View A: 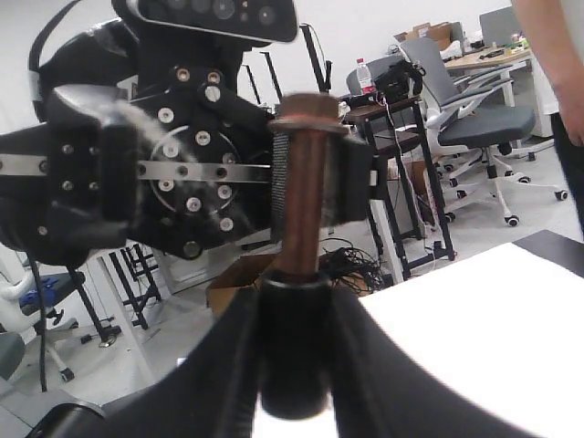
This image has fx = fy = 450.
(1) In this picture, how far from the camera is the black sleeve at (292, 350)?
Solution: 0.10 meters.
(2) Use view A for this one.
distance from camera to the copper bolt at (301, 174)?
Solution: 0.11 meters.
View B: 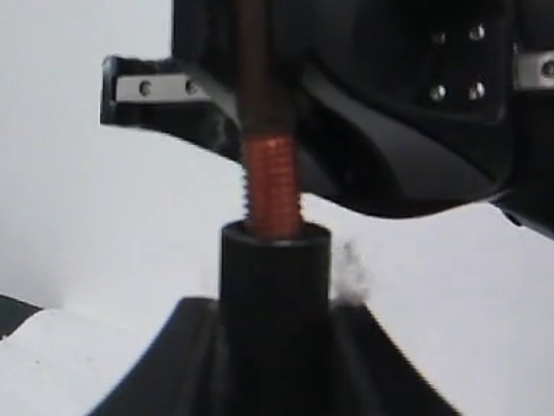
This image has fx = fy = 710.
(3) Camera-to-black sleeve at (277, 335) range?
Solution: 0.11 meters.
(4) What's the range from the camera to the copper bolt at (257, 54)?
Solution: 0.10 meters.
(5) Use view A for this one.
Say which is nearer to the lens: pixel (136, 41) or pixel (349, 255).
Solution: Pixel (136, 41).
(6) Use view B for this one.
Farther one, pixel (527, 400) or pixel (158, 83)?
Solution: Pixel (527, 400).
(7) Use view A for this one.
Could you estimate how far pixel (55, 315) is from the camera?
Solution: 2.58 meters.
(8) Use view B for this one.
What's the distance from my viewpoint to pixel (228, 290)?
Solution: 0.11 meters.
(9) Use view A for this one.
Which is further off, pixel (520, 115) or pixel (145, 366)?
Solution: Pixel (520, 115).
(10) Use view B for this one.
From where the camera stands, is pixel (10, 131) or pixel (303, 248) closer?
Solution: Pixel (303, 248).
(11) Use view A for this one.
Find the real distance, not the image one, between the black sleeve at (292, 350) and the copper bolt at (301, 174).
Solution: 0.04 meters.
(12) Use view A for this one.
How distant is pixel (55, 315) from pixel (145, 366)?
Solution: 0.90 meters.
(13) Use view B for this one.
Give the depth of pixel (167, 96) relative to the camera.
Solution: 0.18 meters.
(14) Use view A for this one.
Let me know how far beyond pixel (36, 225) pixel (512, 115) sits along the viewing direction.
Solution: 2.39 meters.
